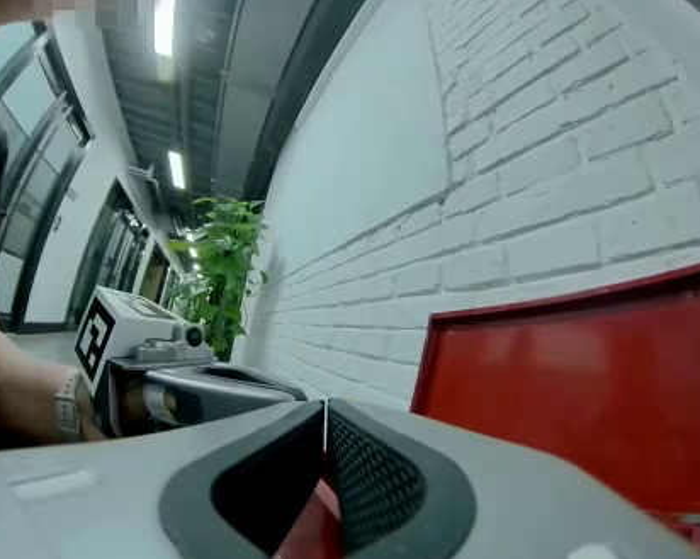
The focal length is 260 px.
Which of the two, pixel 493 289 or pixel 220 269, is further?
pixel 220 269

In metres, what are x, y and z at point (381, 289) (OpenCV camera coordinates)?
(0.070, 0.023, 0.565)

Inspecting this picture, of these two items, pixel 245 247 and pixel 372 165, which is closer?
pixel 372 165

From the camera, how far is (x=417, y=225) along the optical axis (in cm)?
50.8

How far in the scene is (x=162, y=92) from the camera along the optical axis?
7.137ft

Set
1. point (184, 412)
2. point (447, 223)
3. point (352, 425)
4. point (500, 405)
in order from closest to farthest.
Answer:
point (352, 425)
point (184, 412)
point (500, 405)
point (447, 223)

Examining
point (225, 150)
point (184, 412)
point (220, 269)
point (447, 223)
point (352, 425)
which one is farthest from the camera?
point (225, 150)

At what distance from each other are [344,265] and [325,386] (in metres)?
0.347

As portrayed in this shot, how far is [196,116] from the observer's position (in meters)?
2.481

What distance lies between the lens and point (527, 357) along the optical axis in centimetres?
26.6

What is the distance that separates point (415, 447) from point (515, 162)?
1.388ft

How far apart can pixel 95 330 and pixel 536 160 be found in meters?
0.520

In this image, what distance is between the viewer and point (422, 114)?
57.8 centimetres

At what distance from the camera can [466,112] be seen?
0.446 meters

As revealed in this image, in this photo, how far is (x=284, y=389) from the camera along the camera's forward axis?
0.139m

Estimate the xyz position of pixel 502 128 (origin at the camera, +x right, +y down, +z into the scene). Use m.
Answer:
(0.261, -0.255, 0.367)

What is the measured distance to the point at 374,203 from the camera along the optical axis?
0.683 m

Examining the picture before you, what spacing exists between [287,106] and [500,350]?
2.786 meters

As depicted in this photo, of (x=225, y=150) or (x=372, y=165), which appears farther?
(x=225, y=150)

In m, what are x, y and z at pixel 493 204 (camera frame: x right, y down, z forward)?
(0.222, -0.114, 0.362)

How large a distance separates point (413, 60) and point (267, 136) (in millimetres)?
2378

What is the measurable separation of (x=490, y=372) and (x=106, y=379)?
383 millimetres

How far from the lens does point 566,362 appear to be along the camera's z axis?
0.225m
